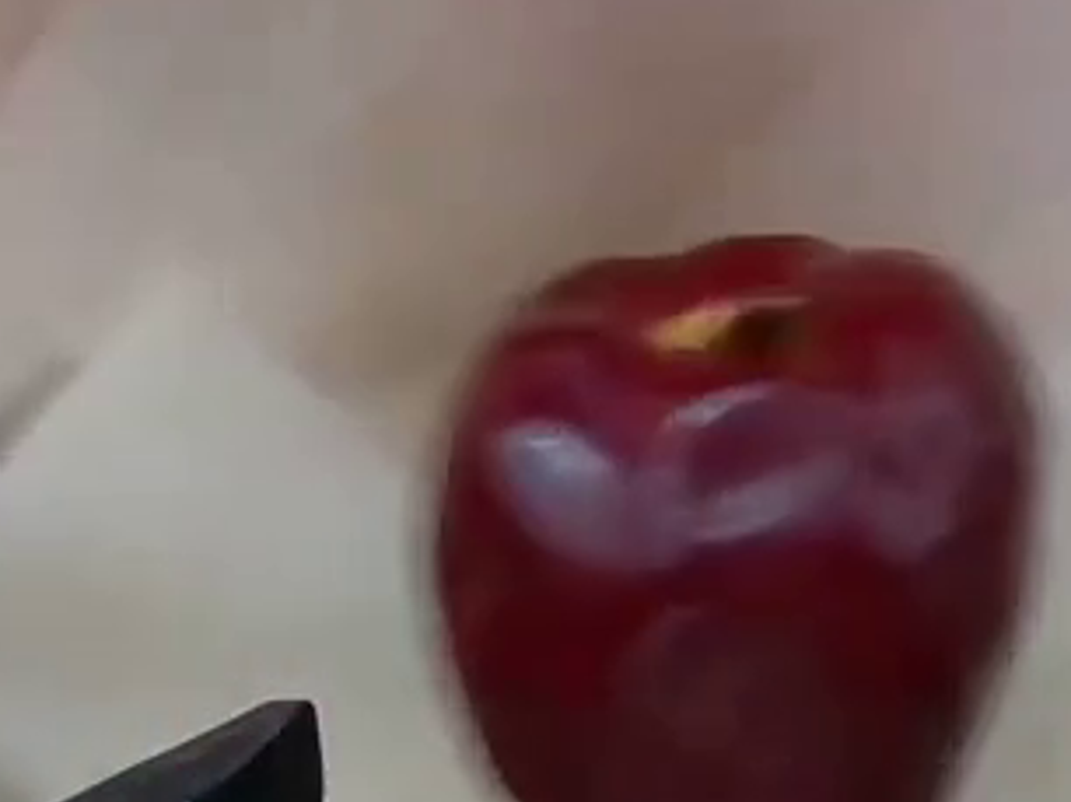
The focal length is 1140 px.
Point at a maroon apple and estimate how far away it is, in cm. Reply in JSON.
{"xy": [736, 506], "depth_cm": 10.3}
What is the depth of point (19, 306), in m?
0.154
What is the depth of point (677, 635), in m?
0.105
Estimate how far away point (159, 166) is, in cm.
14.7
